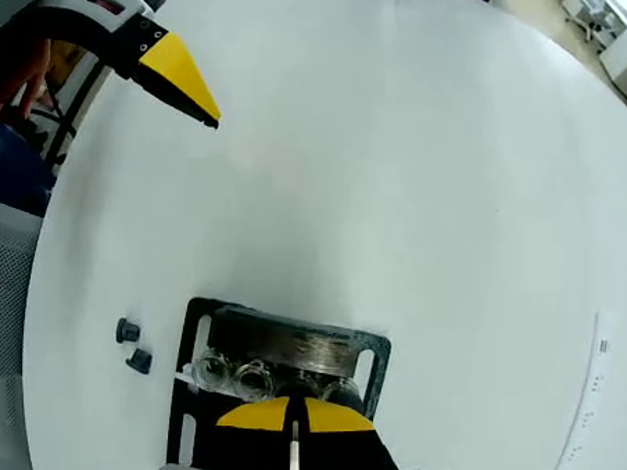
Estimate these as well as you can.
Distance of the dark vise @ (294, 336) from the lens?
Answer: It's 13.5 centimetres away.
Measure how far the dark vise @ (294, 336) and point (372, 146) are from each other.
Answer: Roughly 15.3 centimetres in a straight line.
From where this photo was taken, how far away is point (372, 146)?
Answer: The camera is 21.7 centimetres from point (372, 146).
